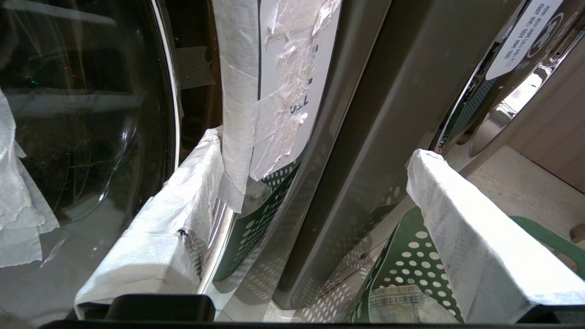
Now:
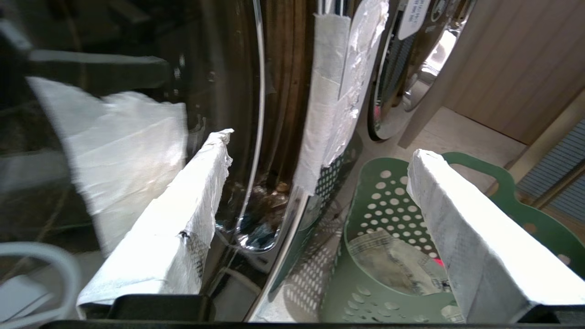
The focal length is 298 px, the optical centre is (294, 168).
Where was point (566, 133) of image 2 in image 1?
out of view
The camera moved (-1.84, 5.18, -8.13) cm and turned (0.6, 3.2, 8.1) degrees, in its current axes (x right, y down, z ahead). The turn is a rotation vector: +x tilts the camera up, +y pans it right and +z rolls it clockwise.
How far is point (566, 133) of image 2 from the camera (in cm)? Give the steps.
Match in image 1: out of view, so can't triangulate
Depth ≈ 71.7 cm
